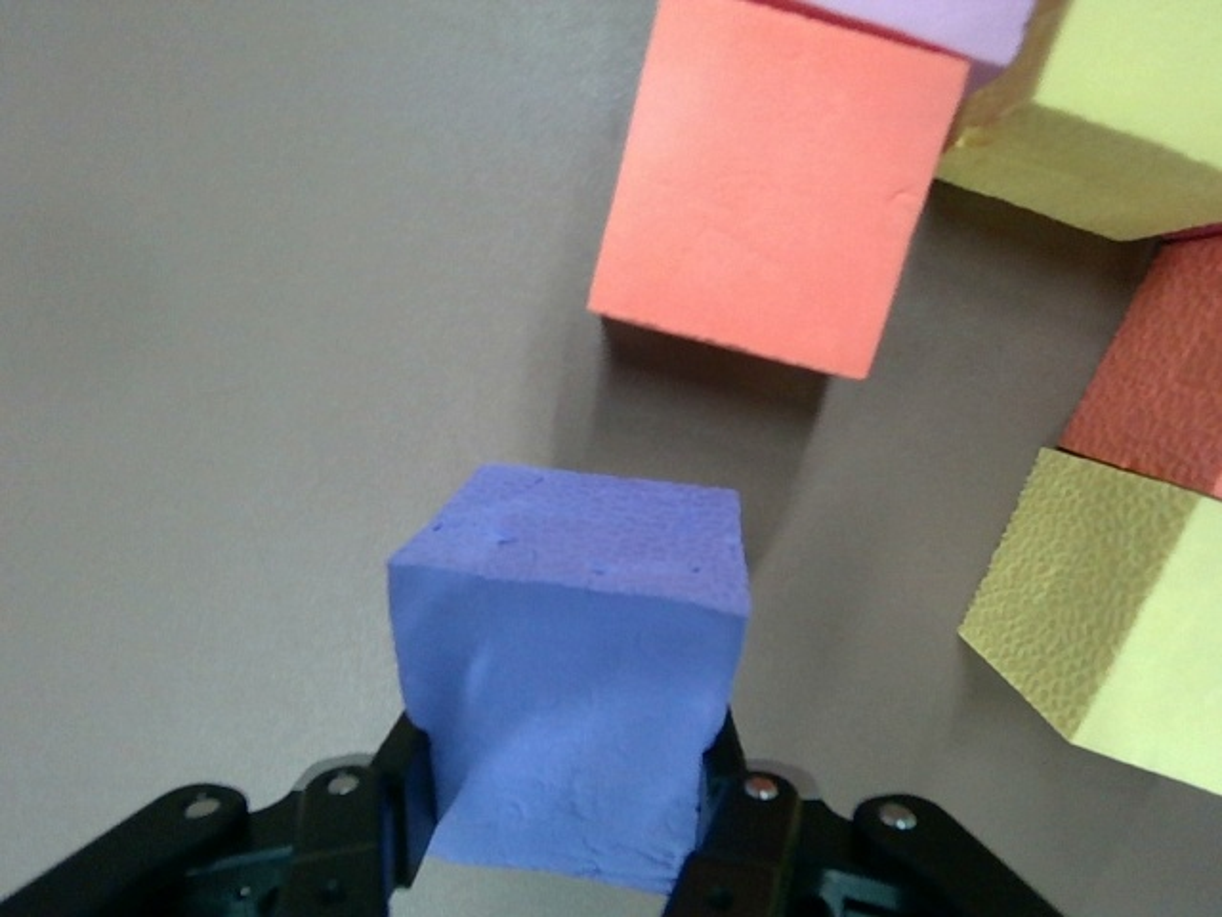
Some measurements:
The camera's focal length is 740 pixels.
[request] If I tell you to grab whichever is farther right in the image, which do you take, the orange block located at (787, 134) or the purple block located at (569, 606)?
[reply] the orange block
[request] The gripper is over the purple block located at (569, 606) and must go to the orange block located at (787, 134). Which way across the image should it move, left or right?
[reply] right
